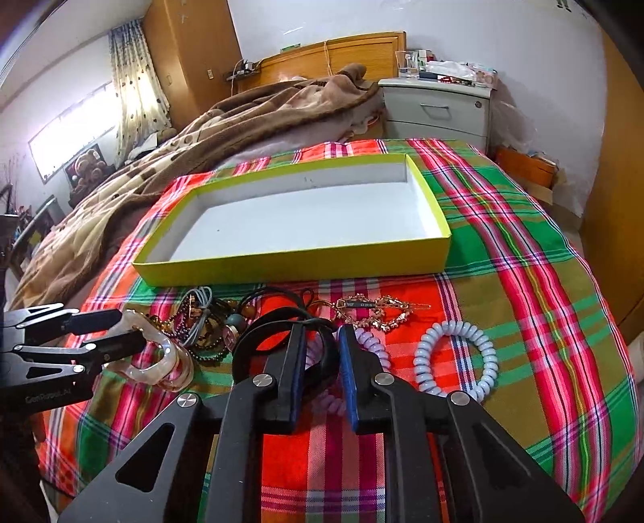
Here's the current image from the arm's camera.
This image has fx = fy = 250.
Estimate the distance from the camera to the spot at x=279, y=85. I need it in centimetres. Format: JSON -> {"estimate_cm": 111.2}
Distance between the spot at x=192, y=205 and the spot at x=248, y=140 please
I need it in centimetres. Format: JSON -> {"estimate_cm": 35.7}
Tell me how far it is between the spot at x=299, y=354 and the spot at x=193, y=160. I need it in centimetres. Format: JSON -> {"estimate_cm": 60.9}
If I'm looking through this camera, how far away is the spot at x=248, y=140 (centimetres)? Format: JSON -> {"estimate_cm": 55.2}
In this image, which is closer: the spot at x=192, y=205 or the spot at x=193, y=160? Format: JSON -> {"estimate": "spot at x=192, y=205"}
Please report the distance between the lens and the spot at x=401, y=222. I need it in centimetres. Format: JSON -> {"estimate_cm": 20.9}
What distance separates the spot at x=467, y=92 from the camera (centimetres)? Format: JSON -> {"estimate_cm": 52.3}
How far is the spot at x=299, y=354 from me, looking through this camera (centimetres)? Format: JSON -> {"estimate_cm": 9.4}
